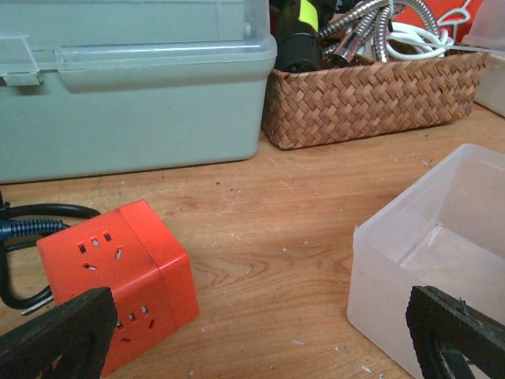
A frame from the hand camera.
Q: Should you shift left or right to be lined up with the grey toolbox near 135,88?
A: Easy: left.
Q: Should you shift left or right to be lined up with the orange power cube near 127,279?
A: Easy: left.
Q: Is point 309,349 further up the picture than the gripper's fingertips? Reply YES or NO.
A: NO.
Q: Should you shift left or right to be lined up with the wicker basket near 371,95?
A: Easy: right.
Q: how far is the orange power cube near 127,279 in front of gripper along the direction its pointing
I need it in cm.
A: 4 centimetres.
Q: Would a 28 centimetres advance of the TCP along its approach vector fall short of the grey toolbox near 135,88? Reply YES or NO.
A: NO
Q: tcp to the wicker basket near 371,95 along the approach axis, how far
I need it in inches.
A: Approximately 11 inches.
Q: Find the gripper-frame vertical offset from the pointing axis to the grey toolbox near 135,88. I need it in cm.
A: Go 4 centimetres up.
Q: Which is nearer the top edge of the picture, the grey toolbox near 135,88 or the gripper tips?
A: The grey toolbox near 135,88 is nearer the top of the picture than the gripper tips.
